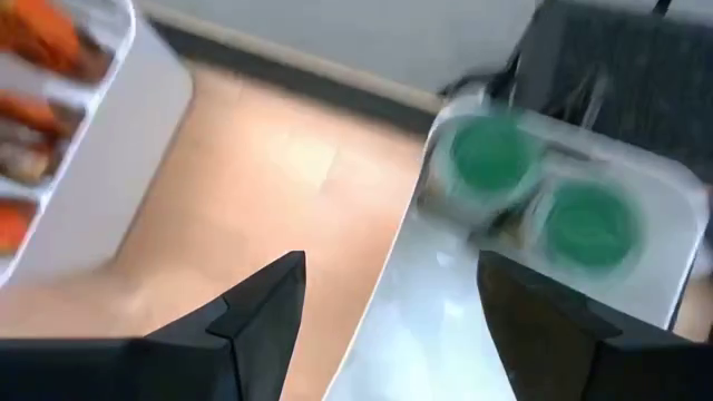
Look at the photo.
**Question:** What depth would a depth sensor at the camera report for the green lid @ (593,233) in cm? Answer in a sentence.
**Answer:** It's roughly 15 centimetres from the lens.

**Question:** Width across the green lid @ (593,233), please. I need it in cm. Tell me briefly.
**Answer:** About 4 centimetres.

